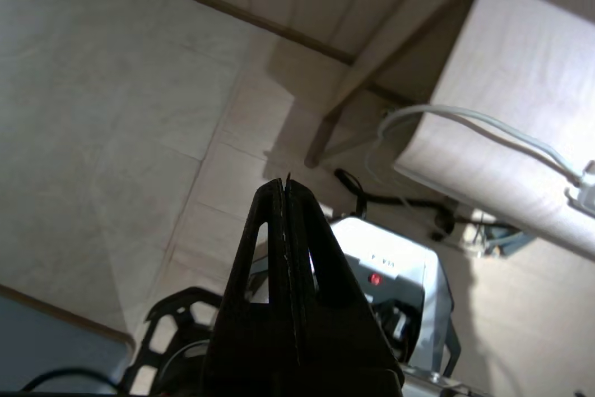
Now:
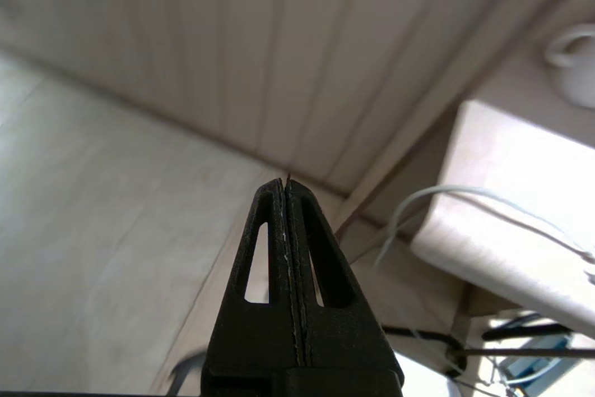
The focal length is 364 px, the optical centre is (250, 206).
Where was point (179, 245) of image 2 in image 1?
[173, 125]
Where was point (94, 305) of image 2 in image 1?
[101, 187]
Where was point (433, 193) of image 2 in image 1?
[423, 112]
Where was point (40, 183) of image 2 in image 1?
[17, 64]
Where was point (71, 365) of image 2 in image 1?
[91, 240]
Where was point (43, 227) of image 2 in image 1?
[33, 113]
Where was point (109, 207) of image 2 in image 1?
[95, 87]
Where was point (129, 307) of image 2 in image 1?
[133, 188]
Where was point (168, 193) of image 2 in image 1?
[155, 68]
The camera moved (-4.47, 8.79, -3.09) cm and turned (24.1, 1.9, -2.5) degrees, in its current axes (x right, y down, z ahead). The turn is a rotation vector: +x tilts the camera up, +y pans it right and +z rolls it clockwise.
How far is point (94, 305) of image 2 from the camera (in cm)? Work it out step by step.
Same point in image 1: (101, 187)
Lens distortion: small
With the camera's turn undone = (101, 187) rotated by (-24.1, -1.9, 2.5) degrees = (74, 340)
Disparity in y = 340 - 305 = 35 px
Pixels from centre = 340 - 206 = 134 px
Depth = (focal length * move down - pixels from centre * move ahead) / disparity = (364 * 8.79 - 134 * (-3.09)) / 35 = (3199.56 - (-414.06)) / 35 = 3613.62 / 35 = 103.2 cm
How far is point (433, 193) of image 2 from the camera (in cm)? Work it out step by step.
Same point in image 1: (423, 112)
Lens distortion: small
With the camera's turn undone = (423, 112) rotated by (-24.1, -1.9, 2.5) degrees = (407, 275)
Disparity in y = 275 - 193 = 82 px
Pixels from centre = 275 - 206 = 69 px
Depth = (focal length * move down - pixels from centre * move ahead) / disparity = (364 * 8.79 - 69 * (-3.09)) / 82 = (3199.56 - (-213.21)) / 82 = 3412.77 / 82 = 41.6 cm
